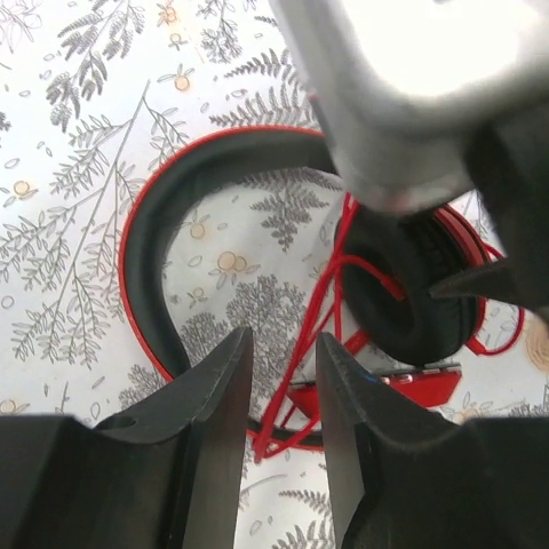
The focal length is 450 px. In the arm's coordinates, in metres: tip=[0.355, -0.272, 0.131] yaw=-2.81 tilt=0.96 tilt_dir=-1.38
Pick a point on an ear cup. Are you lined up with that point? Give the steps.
Ear cup: at (418, 331)
Where the gripper would land, going straight down: (247, 323)
Gap right in the image ≈ 0.075 m
Gap up in the image ≈ -0.003 m
Image right, in the arm's axes = (cos(yaw), sin(yaw)) = (cos(-2.81), sin(-2.81)) = (-0.946, -0.326)
Image up, in the arm's axes = (-sin(yaw), cos(yaw)) = (0.326, -0.946)
Move = gap right * image right + gap up * image up = 0.075 * (-0.946, -0.326) + (-0.003) * (0.326, -0.946) = (-0.072, -0.022) m
Target = tip + move = (0.355, -0.272) + (-0.072, -0.022) = (0.283, -0.294) m
Distance to move = sqrt((-0.072)^2 + (-0.022)^2) = 0.075 m
Lined up (within 0.02 m)? 0.075 >= 0.02, so no
